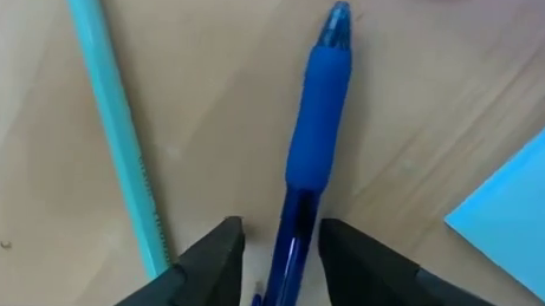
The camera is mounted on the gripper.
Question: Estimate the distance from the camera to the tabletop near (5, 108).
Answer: 10.0 cm

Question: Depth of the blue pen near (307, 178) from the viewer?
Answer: 9.1 cm

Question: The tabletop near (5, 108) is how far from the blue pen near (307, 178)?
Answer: 8.4 cm

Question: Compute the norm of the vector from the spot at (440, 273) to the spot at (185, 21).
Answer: 9.6 cm

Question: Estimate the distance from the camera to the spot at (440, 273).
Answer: 10.7 cm

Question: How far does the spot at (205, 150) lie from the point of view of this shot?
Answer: 10.1 cm

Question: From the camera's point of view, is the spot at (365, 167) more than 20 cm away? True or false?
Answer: False

